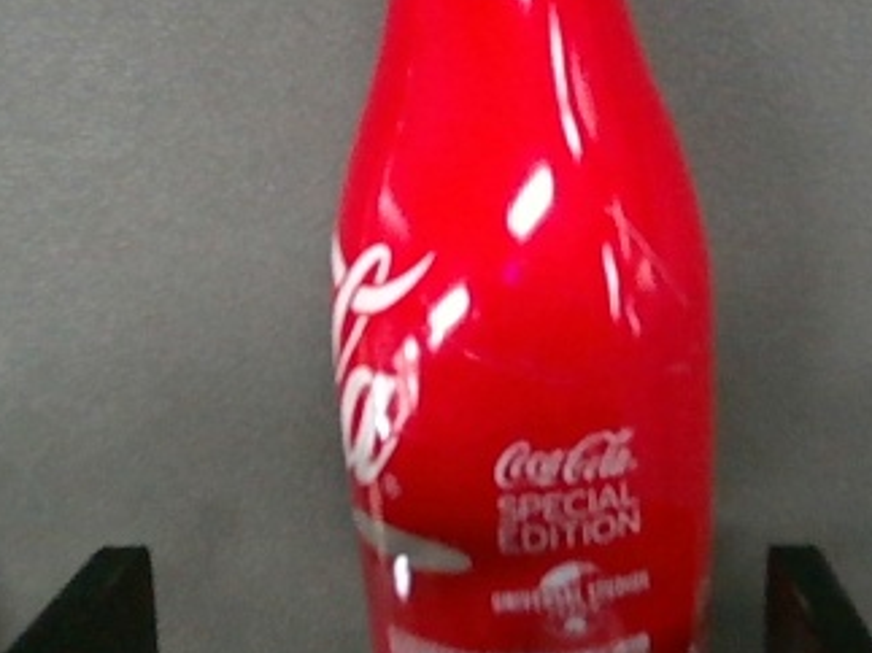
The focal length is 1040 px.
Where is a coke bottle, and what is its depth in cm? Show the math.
Pixel: (522, 287)
Edges: (334, 255), (703, 247)
Apparent size = sqrt((703 - 334)^2 + (255 - 247)^2) = 369 px
Physical size ≈ 4.6 cm
Distance from the camera = focal length * physical size / apparent size = 1040 * 4.6 / 369 = 13.0 cm
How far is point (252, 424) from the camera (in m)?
0.177
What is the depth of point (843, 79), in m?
0.160
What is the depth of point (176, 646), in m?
0.185
